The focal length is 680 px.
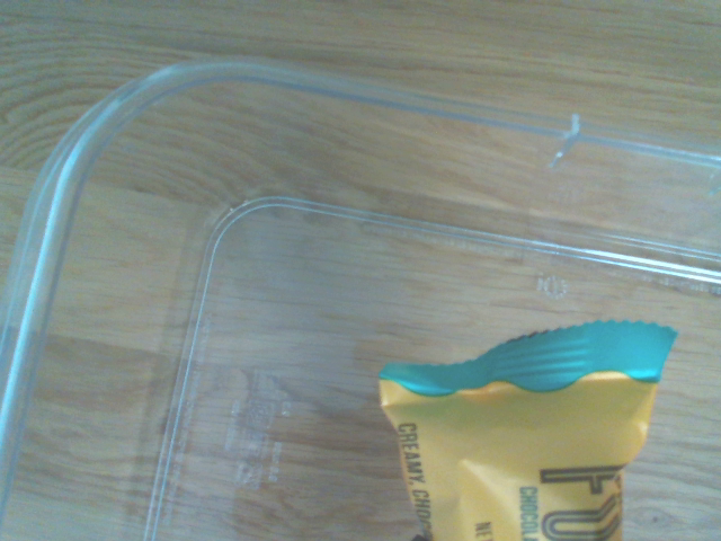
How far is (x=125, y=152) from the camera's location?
229mm

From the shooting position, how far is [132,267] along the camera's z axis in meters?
0.22

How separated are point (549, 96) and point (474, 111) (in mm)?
24

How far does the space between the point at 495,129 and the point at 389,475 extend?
11.6cm

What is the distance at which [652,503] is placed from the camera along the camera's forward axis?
0.21 meters

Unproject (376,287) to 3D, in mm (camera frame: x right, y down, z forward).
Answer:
(5, 8, 223)

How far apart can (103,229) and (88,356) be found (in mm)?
42

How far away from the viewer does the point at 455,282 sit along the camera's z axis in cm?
22.2

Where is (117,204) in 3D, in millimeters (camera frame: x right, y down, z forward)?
(-80, -20, 226)

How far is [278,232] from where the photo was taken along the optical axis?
0.23 m

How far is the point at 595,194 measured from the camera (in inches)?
8.68

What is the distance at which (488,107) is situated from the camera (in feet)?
0.74

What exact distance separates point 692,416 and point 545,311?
55mm

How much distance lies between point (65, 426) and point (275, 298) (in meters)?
0.08

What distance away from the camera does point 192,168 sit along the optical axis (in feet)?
0.74

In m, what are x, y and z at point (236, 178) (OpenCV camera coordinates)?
(-0.042, -0.028, 0.227)

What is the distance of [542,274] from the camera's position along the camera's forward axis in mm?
221

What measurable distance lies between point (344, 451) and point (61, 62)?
6.21 inches
